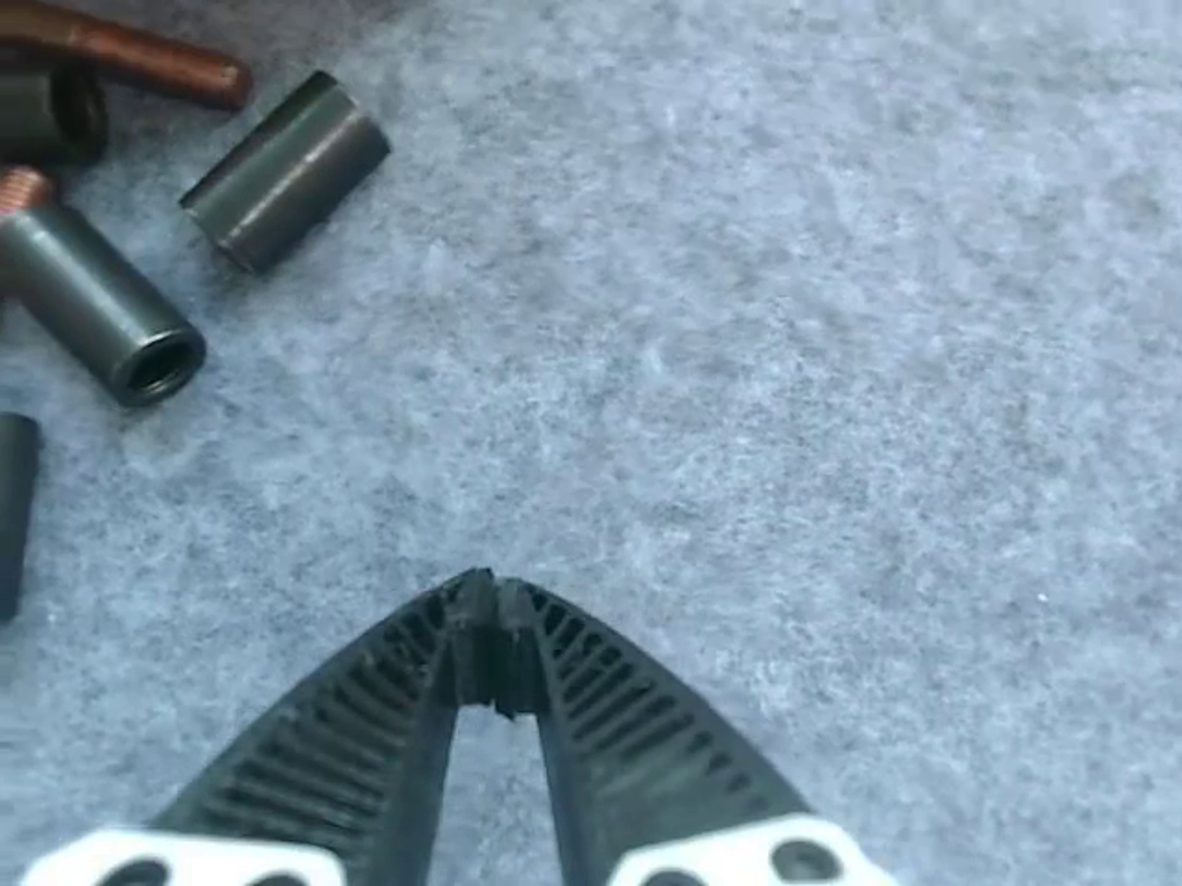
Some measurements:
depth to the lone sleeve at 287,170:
14 cm
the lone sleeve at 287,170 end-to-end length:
3 cm
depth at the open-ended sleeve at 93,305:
14 cm
